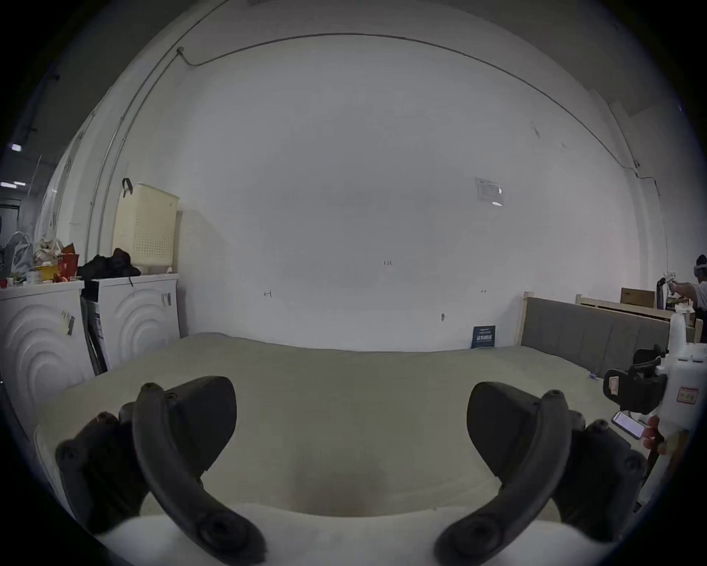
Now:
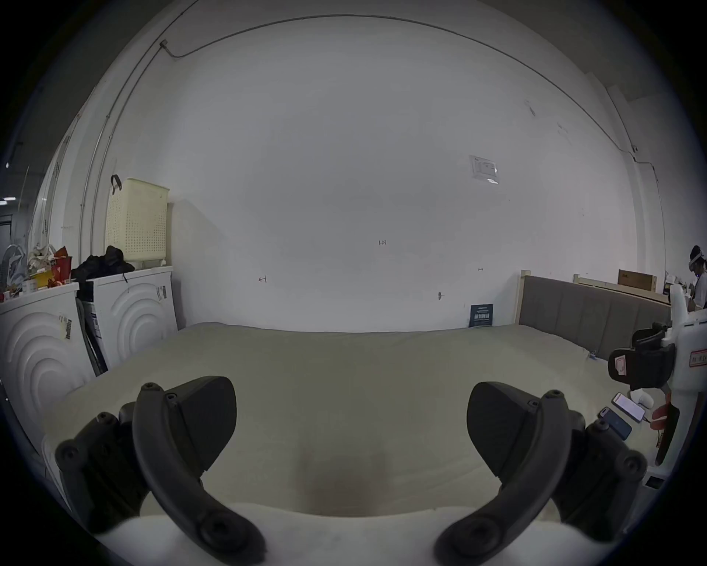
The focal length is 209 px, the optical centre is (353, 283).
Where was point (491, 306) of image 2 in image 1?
[493, 328]
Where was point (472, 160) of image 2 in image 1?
[478, 182]
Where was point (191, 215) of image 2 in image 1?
[200, 225]
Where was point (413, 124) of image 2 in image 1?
[421, 146]
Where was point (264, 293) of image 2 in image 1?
[269, 308]
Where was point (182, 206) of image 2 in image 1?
[191, 215]
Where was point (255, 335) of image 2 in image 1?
[257, 348]
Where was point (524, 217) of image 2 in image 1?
[527, 239]
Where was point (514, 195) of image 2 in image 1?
[518, 217]
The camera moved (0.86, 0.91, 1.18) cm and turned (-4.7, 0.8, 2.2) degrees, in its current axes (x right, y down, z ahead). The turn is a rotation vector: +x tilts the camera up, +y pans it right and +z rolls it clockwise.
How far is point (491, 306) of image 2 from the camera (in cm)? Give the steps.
Match in image 1: (493, 328)
Lens distortion: too large to triangulate
Estimated depth ≈ 112.8 cm
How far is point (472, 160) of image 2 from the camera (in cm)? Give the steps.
Match in image 1: (478, 182)
Lens distortion: too large to triangulate
Estimated depth ≈ 100.2 cm
